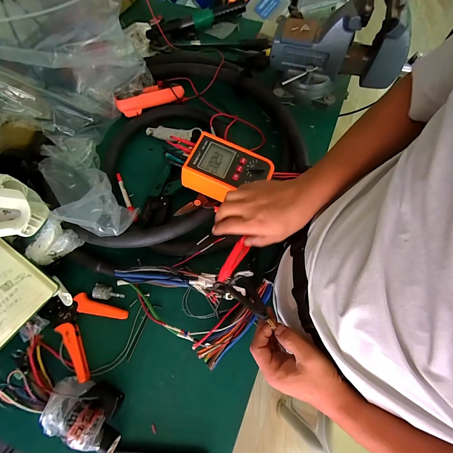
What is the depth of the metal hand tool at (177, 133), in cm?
60.2
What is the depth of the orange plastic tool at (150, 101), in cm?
60.4
